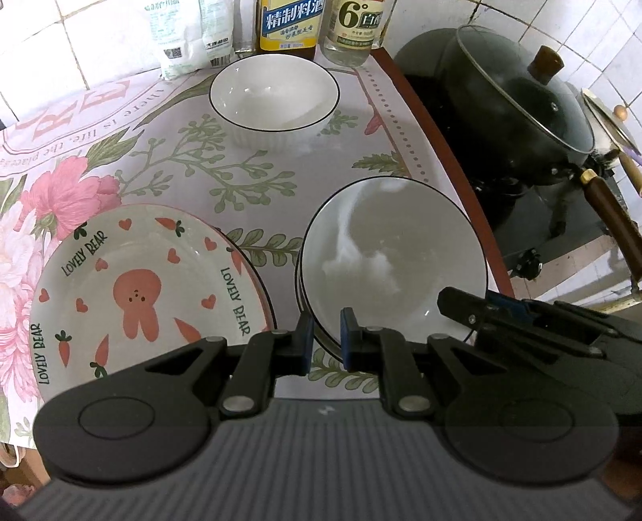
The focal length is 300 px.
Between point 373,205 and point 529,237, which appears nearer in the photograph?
point 373,205

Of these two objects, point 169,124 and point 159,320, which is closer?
point 159,320

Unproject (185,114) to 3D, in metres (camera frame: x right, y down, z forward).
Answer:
(-0.155, -0.149, 0.281)

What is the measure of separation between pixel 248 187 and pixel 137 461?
0.809 ft

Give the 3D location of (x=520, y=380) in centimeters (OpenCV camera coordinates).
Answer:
(5.1, 3.5, 6.0)

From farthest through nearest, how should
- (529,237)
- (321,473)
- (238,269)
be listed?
(529,237), (238,269), (321,473)

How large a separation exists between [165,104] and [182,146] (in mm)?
79

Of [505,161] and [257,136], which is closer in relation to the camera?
[257,136]

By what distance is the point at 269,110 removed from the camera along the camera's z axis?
283mm

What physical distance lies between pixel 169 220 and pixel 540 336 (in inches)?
9.10

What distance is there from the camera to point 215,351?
0.082 metres

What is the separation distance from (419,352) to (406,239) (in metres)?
0.123

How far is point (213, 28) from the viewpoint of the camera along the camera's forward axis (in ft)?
0.848

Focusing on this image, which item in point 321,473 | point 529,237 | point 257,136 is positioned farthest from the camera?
point 529,237

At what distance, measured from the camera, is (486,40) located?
29.5 centimetres

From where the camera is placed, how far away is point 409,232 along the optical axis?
0.659 feet

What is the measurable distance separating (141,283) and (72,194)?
158mm

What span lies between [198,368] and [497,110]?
35.0 centimetres

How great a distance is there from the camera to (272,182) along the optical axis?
0.268 meters

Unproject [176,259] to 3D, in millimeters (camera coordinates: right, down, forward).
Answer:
(-110, 8, 201)

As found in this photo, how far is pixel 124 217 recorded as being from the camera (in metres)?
0.187

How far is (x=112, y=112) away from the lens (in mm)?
269

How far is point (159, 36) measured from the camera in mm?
234
